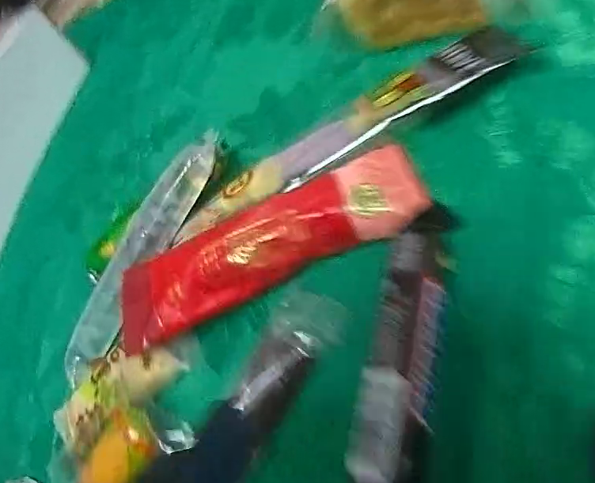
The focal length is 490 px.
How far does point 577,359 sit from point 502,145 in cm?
9.8

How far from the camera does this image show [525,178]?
183 millimetres

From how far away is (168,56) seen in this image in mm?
393

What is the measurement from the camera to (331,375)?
0.19 m

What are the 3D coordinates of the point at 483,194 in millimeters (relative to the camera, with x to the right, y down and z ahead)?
(75, -20, 189)

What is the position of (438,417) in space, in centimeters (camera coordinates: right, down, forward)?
(4.7, 6.1, 15.8)

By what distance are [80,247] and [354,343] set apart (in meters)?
0.22

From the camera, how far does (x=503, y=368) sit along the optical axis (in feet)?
0.51

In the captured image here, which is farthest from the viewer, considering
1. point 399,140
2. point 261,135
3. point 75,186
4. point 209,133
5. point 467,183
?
point 75,186

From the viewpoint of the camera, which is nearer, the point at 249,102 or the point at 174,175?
the point at 174,175

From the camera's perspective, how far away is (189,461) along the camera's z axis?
87 mm

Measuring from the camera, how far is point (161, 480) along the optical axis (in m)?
0.08

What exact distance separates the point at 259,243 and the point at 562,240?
0.12 meters

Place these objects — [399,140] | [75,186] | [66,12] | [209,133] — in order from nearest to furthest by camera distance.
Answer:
[399,140] → [209,133] → [75,186] → [66,12]

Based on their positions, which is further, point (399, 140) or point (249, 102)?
point (249, 102)

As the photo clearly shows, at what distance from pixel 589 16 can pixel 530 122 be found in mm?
87

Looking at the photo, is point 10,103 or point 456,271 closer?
point 456,271

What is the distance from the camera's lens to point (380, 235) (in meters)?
0.20

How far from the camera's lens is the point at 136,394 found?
20.9 cm

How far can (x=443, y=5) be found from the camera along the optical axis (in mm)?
219

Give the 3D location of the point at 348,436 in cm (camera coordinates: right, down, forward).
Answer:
(1.7, 7.2, 17.1)

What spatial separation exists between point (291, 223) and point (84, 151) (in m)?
0.27

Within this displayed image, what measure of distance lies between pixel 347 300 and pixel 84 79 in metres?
0.41
